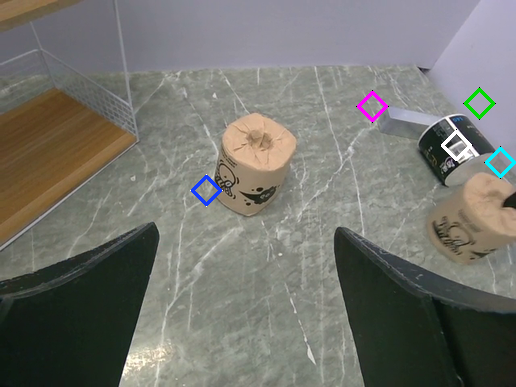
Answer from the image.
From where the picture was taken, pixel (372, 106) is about 0.729 m away.
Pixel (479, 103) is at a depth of 0.779 m.
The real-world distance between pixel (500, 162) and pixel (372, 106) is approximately 0.311 m.
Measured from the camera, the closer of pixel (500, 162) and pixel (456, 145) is pixel (456, 145).
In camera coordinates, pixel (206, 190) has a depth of 0.510 m.
